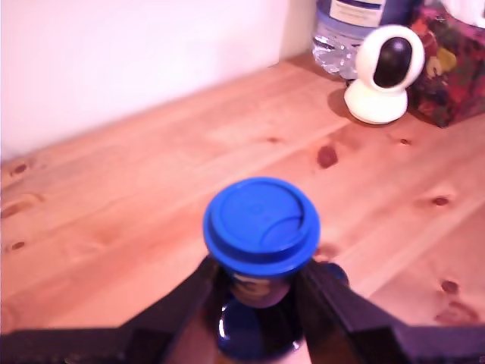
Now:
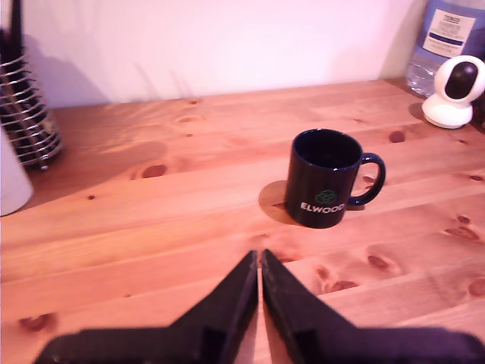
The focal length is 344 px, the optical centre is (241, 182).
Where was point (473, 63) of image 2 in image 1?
[404, 37]
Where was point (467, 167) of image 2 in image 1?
[425, 184]
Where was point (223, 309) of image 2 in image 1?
on the gripper
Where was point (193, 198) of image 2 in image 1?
out of view
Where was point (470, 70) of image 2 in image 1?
[402, 47]
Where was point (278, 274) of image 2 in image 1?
on the gripper
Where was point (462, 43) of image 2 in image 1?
[380, 6]
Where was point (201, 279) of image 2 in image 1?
out of view
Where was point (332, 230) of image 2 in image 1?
out of view
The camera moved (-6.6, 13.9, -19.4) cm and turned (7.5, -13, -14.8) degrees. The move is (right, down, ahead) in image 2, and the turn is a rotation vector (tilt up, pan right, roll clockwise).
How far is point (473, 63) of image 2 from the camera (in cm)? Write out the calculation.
Same point in image 1: (404, 37)
Lens distortion: small
Corrected for the turn = (404, 37) rotated by (-7.5, 13, 14.8) degrees = (535, 130)
Shift in y = 130 - 63 = 67 px
Pixels from centre = 130 - 182 = -52 px
Depth = (focal length * move down - pixels from centre * move ahead) / shift = (344 * 13.9 - (-52) * (-19.4)) / 67 = (4781.6 - 1008.8) / 67 = 3772.8 / 67 = 56.3 cm
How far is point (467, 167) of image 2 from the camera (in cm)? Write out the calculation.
Same point in image 1: (425, 184)
Lens distortion: small
Corrected for the turn = (425, 184) rotated by (-7.5, 13, 14.8) degrees = (531, 301)
Shift in y = 301 - 167 = 134 px
Pixels from centre = 301 - 182 = 119 px
Depth = (focal length * move down - pixels from centre * move ahead) / shift = (344 * 13.9 - 119 * (-19.4)) / 134 = (4781.6 - (-2308.6)) / 134 = 7090.2 / 134 = 52.9 cm
